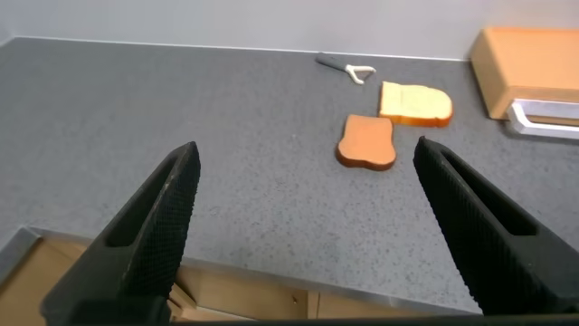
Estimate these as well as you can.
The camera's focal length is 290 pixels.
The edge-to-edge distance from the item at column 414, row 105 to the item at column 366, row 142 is 1.5 cm.
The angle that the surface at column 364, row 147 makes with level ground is 1°.
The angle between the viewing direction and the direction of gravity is 40°.
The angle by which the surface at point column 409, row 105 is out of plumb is 89°.
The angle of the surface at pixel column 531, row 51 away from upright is 90°.
